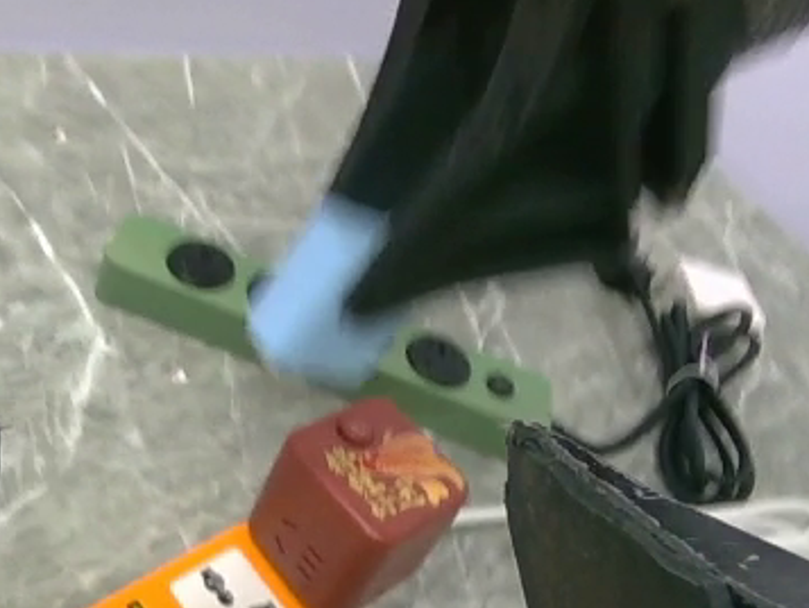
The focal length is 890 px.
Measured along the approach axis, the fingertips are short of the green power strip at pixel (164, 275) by 227mm.
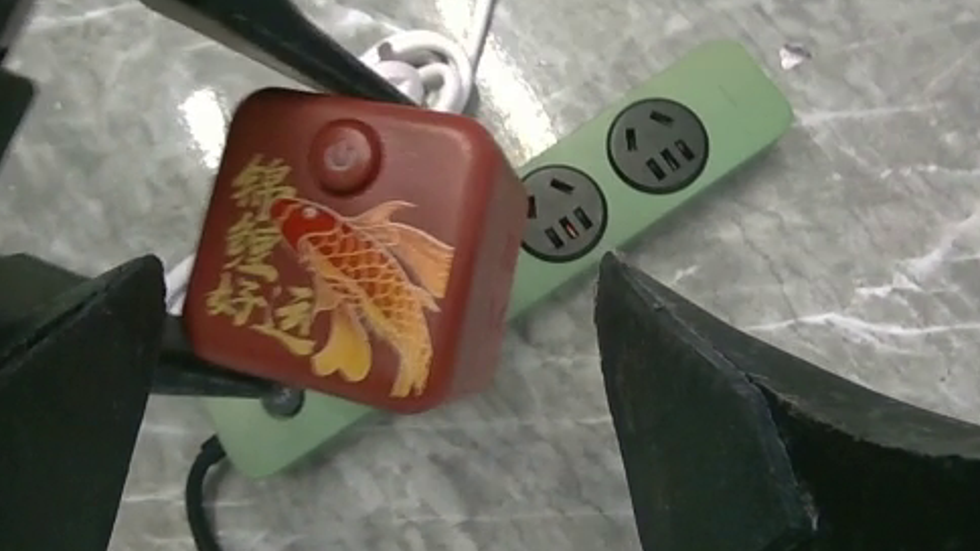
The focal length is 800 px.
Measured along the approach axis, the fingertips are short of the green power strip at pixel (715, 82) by 138mm.
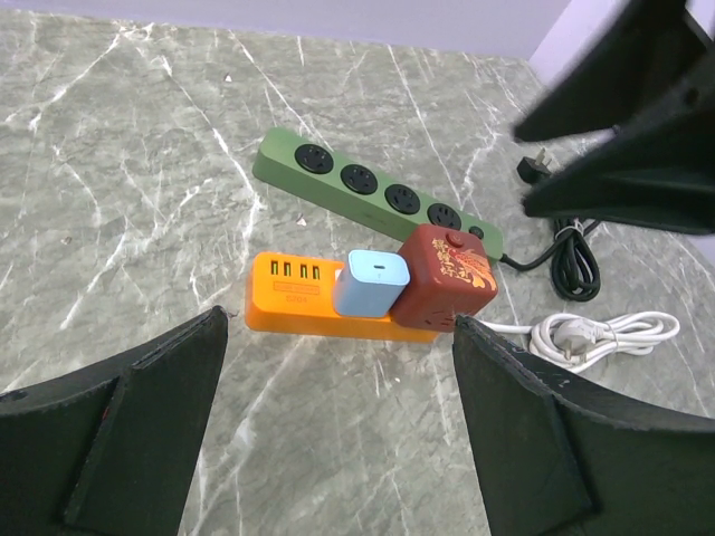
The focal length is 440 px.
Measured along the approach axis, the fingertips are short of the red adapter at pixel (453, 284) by 94mm.
